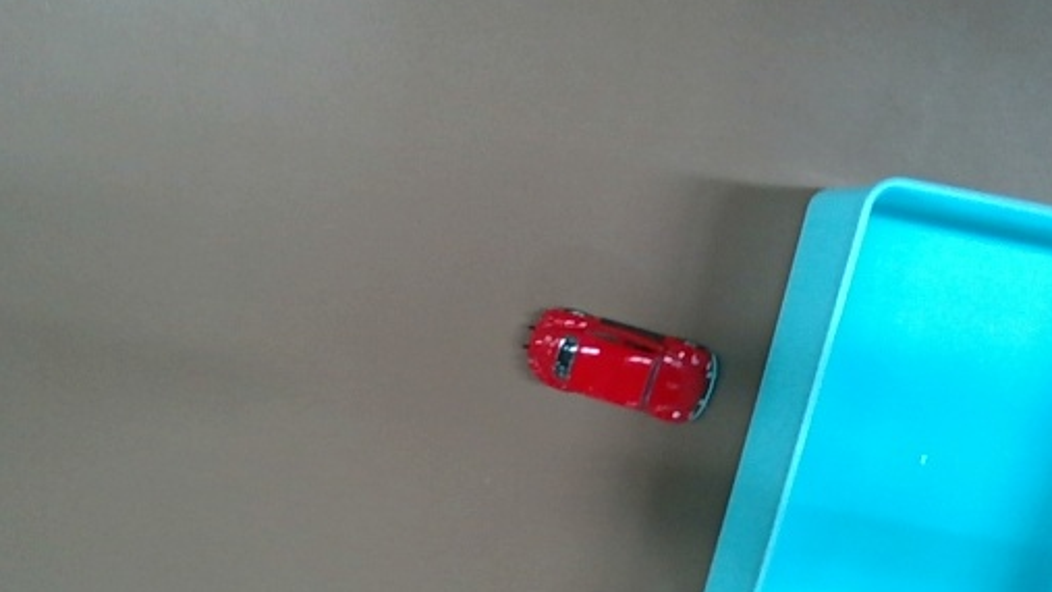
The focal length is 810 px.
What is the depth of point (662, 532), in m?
0.49
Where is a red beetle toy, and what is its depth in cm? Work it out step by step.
Pixel: (648, 372)
Edge pixels: (530, 337), (713, 391)
Size in pixels = sqrt((713 - 530)^2 + (391 - 337)^2) = 191 px
Actual size ≈ 10.4 cm
Distance = focal length * actual size / size in pixels = 810 * 10.4 / 191 = 44.1 cm
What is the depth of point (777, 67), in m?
0.42
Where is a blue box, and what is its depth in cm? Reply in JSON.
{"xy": [953, 549], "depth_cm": 49.1}
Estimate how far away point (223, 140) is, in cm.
43.6
